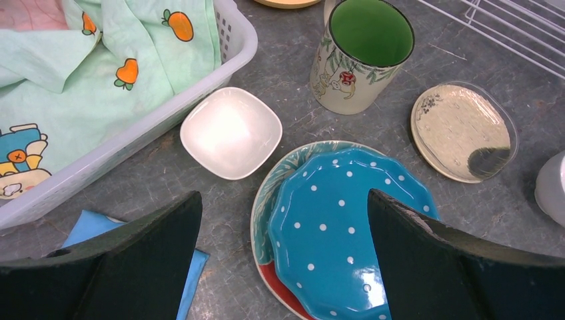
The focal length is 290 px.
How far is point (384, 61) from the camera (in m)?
0.369
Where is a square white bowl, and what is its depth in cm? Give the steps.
Position in the image: (232, 127)
Edge pixels: (200, 163), (262, 102)
Apparent span = sqrt((262 - 200)^2 + (163 - 102)^2) = 87 px
Physical span ≈ 10.3 cm
Depth = focal length * physical span / apparent span = 290 * 10.3 / 87 = 34.3 cm
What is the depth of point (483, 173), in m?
0.396
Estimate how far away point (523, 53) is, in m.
0.496
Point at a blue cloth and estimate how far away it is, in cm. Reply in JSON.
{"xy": [92, 225], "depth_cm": 30.7}
